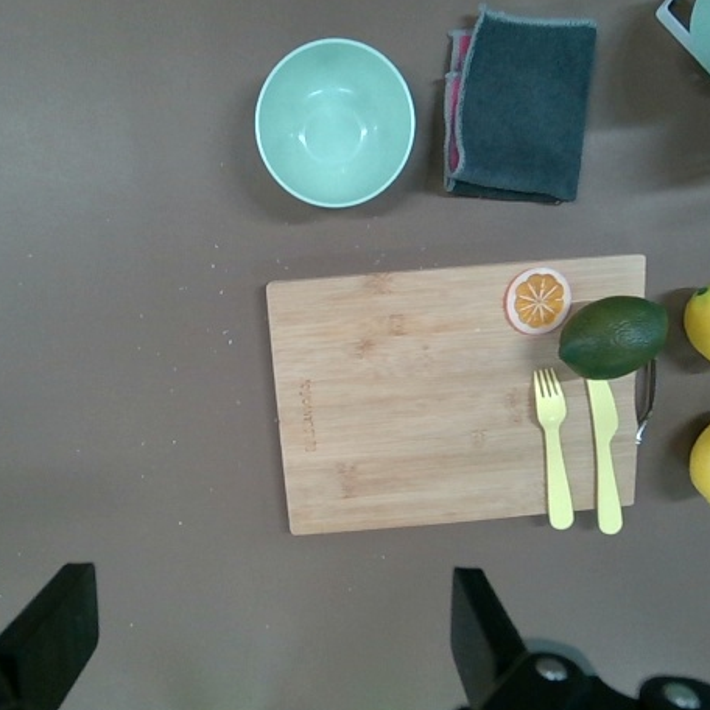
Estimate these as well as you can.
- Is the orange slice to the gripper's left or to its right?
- right
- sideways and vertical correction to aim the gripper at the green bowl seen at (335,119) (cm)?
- 2.7cm to the right and 21.8cm up
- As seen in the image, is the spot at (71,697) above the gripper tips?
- no
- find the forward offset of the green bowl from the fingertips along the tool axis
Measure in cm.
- 35.1cm
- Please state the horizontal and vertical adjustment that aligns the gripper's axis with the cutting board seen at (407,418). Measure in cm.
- 9.4cm to the right and 3.5cm down
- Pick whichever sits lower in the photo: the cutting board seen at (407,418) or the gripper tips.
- the gripper tips
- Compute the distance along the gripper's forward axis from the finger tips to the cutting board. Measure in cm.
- 38.1cm
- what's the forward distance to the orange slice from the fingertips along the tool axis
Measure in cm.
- 36.6cm
